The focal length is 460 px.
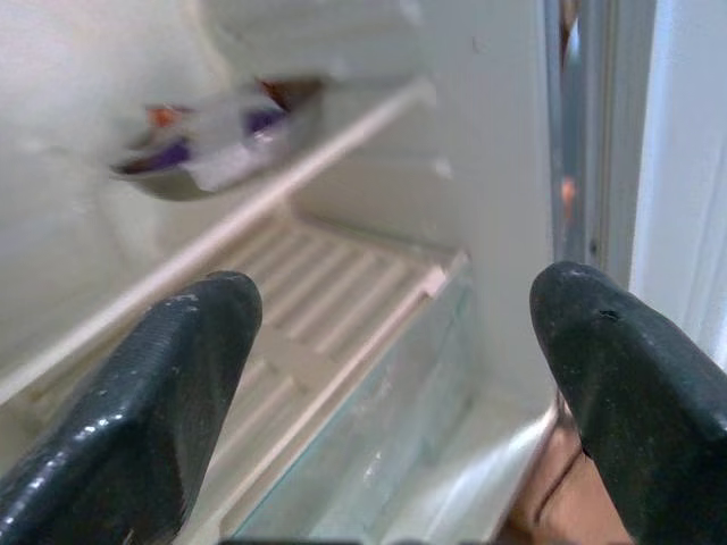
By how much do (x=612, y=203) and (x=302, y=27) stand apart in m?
0.277

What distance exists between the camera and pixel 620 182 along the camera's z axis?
0.313 metres

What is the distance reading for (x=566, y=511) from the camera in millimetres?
506

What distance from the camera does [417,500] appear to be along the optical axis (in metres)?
0.491

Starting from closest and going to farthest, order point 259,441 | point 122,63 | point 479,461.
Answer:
point 259,441
point 122,63
point 479,461

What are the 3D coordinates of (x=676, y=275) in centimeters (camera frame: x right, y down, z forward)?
(22.3, 0.3, 33.0)

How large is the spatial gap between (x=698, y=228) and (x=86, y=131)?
19.06 inches

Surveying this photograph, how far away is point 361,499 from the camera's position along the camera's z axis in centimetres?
43.3

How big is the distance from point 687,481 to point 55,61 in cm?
48.7

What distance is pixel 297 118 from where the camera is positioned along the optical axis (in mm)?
276

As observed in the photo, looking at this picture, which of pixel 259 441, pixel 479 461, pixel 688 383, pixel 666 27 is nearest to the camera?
pixel 688 383

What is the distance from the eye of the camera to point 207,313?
0.075 m

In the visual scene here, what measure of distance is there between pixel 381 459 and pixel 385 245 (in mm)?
202

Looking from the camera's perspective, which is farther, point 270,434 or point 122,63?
point 122,63

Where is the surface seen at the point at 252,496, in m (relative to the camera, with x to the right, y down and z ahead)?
(-0.075, 0.151, 0.310)

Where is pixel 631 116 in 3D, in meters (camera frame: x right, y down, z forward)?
(0.161, -0.094, 0.280)

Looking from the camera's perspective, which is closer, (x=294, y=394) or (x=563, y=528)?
(x=294, y=394)

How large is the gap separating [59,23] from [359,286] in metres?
0.329

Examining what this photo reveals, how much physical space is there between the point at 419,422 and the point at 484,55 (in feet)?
1.136

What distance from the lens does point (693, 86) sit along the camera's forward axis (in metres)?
0.244

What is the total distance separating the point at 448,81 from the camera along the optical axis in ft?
1.095

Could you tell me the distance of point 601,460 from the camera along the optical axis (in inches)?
3.09
